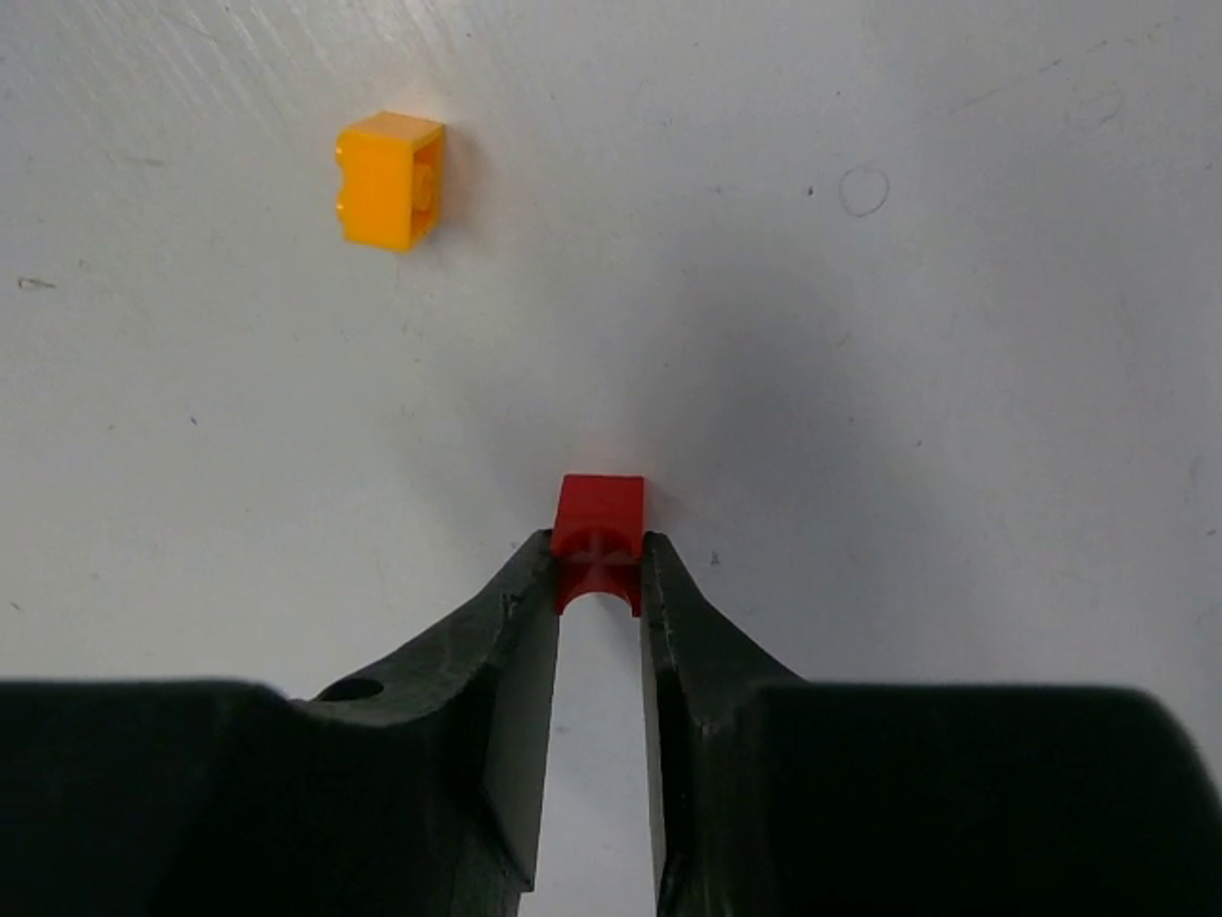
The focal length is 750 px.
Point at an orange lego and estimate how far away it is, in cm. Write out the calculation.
Position in the image: (392, 182)
Edges: (385, 249), (392, 113)
Size in pixels = sqrt((392 - 385)**2 + (249 - 113)**2) = 136 px
Physical size ~ 2.0 cm
Distance from the camera = focal length * physical size / size in pixels = 750 * 2.0 / 136 = 11.0 cm
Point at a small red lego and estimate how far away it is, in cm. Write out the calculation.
Position in the image: (602, 522)
Edges: (596, 592), (599, 475)
Size in pixels = sqrt((599 - 596)**2 + (592 - 475)**2) = 117 px
Physical size ~ 2.2 cm
Distance from the camera = focal length * physical size / size in pixels = 750 * 2.2 / 117 = 14.1 cm
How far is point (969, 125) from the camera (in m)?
0.109
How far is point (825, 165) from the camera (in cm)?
11.3
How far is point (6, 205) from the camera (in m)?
0.126
